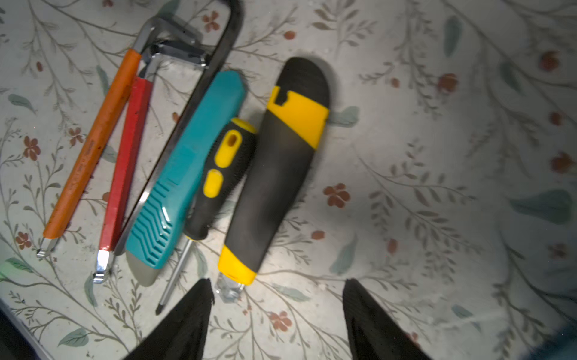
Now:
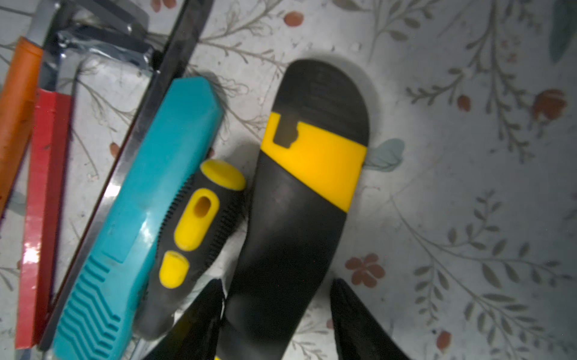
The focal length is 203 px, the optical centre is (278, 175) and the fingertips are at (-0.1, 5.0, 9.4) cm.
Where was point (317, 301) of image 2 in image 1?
[304, 218]
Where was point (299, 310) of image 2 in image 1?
[284, 208]
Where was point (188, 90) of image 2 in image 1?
[225, 78]
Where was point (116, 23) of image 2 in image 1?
[185, 38]
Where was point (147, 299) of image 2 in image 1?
[192, 211]
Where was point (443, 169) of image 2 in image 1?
[385, 125]
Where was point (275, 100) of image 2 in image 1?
[277, 82]
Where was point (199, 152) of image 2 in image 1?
[230, 115]
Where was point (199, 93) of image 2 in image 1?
[232, 79]
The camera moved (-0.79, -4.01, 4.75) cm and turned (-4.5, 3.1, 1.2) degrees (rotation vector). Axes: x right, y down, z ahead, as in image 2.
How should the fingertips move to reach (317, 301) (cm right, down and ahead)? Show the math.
Match in image 1: (304, 218)
Lens distortion: small
Without the rotation = (304, 218) rotated by (4.5, -3.1, -1.2) degrees = (293, 201)
Shift in y = 201 - 301 = -100 px
Pixels from centre = 201 - 175 = 26 px
Depth = (focal length * move down - pixels from centre * move ahead) / shift = (203 * (-4.01) - 26 * 4.75) / (-100) = (-814.03 - 123.5) / (-100) = -937.53 / (-100) = 9.4 cm
Right of the camera ~ 1.8 cm
Down from the camera ~ 5.5 cm
Offset = (right, down, depth) - fingertips = (1.8, 5.5, 9.4) - (-0.1, 5.0, 9.4) = (1.9, 0.5, 0.0) cm
Would the fingertips close on that exact spot? yes
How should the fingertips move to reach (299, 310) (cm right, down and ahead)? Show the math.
Match in image 1: (284, 208)
Lens distortion: small
Without the rotation = (284, 208) rotated by (4.5, -3.1, -1.2) degrees = (274, 192)
Shift in y = 192 - 310 = -118 px
Pixels from centre = 192 - 175 = 17 px
Depth = (focal length * move down - pixels from centre * move ahead) / shift = (203 * (-4.01) - 17 * 4.75) / (-118) = (-814.03 - 80.75) / (-118) = -894.78 / (-118) = 7.6 cm
Right of the camera ~ 0.8 cm
Down from the camera ~ 4.8 cm
Offset = (right, down, depth) - fingertips = (0.8, 4.8, 7.6) - (-0.1, 5.0, 9.4) = (0.9, -0.2, -1.8) cm
Would the fingertips close on that exact spot? maybe
